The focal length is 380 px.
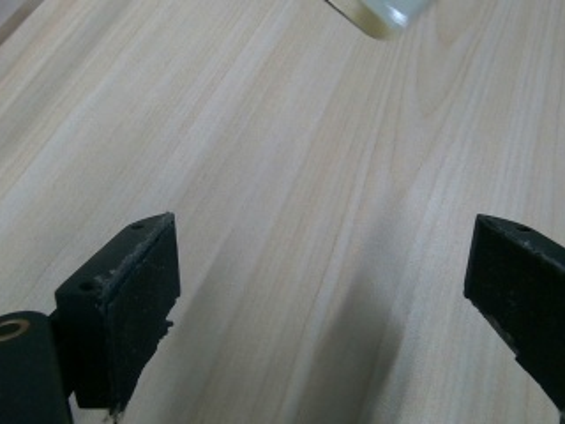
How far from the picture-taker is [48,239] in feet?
0.398

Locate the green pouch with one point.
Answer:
(378, 16)

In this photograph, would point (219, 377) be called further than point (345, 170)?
No

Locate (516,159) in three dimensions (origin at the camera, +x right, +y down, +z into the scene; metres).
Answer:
(0.095, -0.021, 0.153)

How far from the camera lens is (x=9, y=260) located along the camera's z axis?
11.8 cm

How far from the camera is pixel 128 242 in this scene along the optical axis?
0.247 ft

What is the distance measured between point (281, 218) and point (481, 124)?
95mm

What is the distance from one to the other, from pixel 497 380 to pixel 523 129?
0.102 meters

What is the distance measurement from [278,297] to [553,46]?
0.586 feet

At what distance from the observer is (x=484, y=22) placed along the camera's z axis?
18.1 cm

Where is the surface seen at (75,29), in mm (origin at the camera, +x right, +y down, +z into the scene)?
(-82, -72, 152)

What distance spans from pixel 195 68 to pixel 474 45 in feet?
0.415

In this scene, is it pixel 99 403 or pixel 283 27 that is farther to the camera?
pixel 283 27

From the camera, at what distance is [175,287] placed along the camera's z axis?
8.8cm

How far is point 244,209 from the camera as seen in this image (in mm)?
132

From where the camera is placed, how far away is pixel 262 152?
0.141m

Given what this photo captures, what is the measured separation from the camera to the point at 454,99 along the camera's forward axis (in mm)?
161
